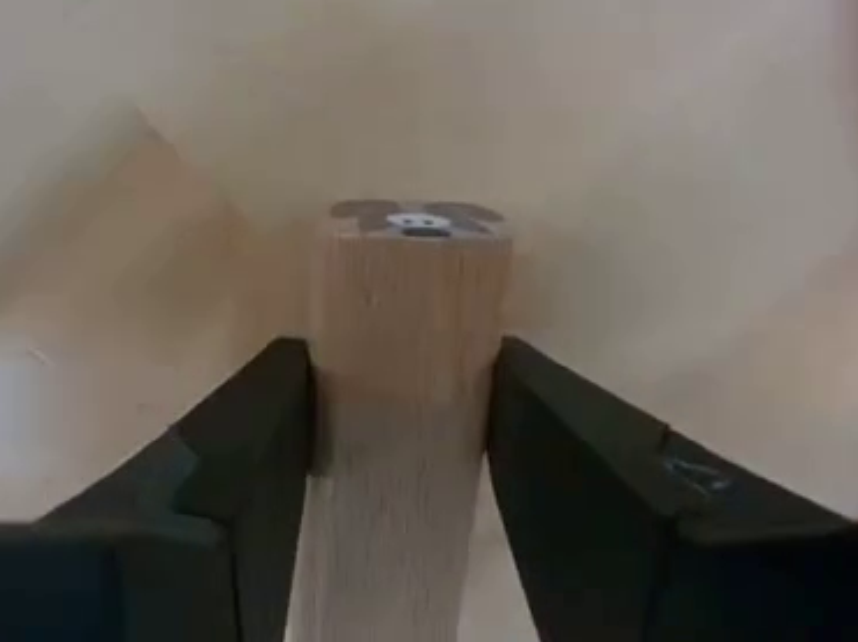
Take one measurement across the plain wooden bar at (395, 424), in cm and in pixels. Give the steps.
Actual size ≈ 2.1 cm
Endpoints: (319, 419), (484, 431)
Size in the image = √((484 − 319)² + (431 − 419)²) = 165 px
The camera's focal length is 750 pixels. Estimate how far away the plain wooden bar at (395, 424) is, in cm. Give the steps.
Distance = focal length × actual size / size in the image = 750 × 2.1 / 165 = 9.5 cm
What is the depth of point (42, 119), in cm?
10.0
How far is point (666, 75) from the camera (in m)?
0.106
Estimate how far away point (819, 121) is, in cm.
11.1
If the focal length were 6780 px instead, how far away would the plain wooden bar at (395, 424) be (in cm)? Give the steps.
Distance = focal length × actual size / size in the image = 6780 × 2.1 / 165 = 86.3 cm
